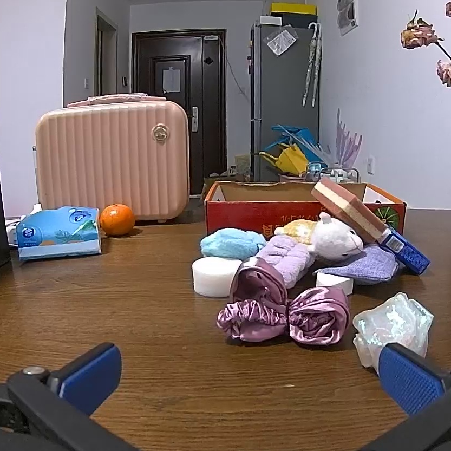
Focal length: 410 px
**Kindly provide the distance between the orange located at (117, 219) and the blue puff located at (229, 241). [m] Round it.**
0.29 meters

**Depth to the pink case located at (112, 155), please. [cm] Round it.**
72 centimeters

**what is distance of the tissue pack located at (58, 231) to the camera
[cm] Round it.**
56 centimeters

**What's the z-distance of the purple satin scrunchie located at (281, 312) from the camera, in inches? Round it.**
14 inches

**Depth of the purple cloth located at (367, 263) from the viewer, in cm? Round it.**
45 centimeters

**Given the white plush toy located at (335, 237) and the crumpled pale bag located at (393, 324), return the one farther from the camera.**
the white plush toy

